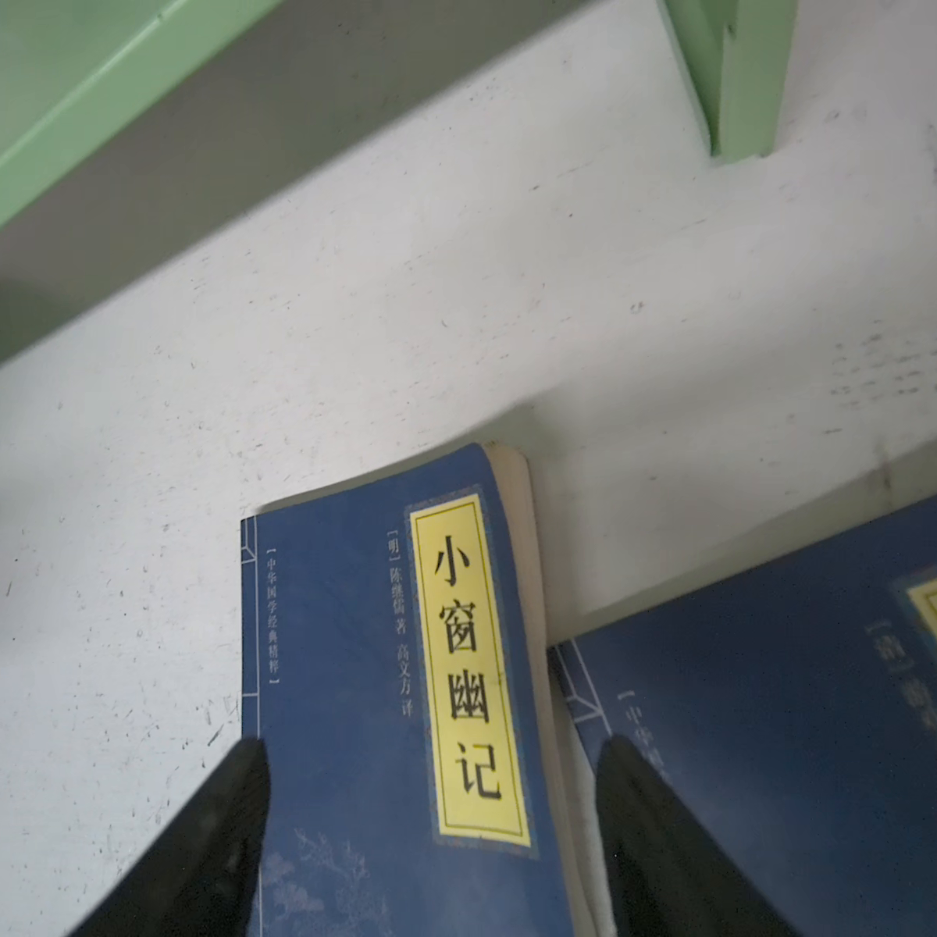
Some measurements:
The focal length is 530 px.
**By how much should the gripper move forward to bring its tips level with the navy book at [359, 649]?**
~0.08 metres.

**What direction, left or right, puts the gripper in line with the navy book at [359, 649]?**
Left.

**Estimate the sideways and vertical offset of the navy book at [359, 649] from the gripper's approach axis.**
0.02 metres left, 0.05 metres down.

